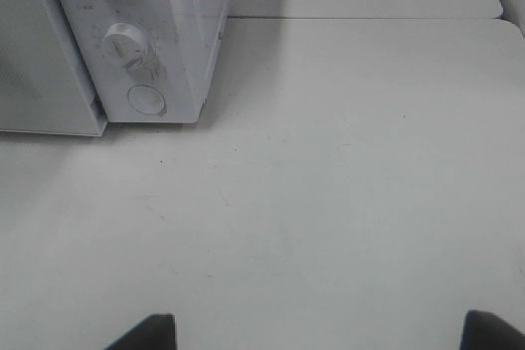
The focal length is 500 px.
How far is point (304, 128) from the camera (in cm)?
54.3
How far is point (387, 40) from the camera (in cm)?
65.8
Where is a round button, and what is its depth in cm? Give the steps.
Location: (146, 99)
Opposite edges: (128, 100), (164, 100)
Size in the image = 164 - 128 = 36 px
Actual size ~ 3.5 cm
Depth = focal length * actual size / size in the image = 500 * 3.5 / 36 = 48.6 cm
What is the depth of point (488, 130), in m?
0.542
